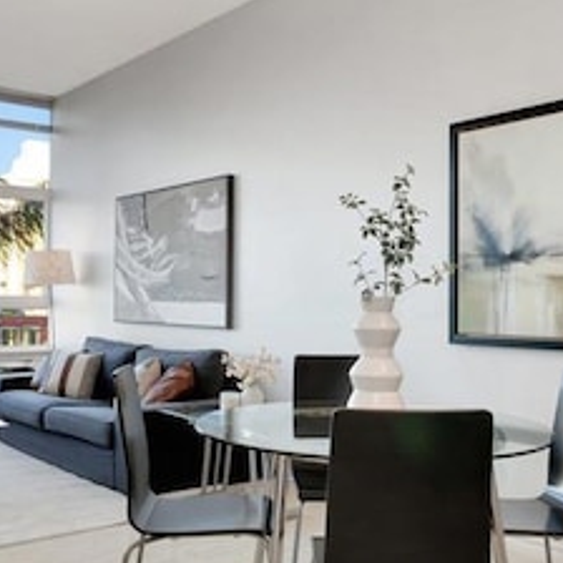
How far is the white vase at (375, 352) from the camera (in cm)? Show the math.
Opposite edges: (376, 295), (376, 408)
Physical size ~ 34.1 cm
Size in the image = 408 - 295 = 113 px
Focal length ~ 790 px
Distance from the camera = focal length * physical size / size in the image = 790 * 34.1 / 113 = 238.4 cm
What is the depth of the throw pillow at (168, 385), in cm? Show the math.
Opposite edges: (143, 394), (195, 377)
Physical size ~ 32.8 cm
Size in the image = sqrt((195 - 143)**2 + (394 - 377)**2) = 55 px
Distance from the camera = focal length * physical size / size in the image = 790 * 32.8 / 55 = 471.1 cm
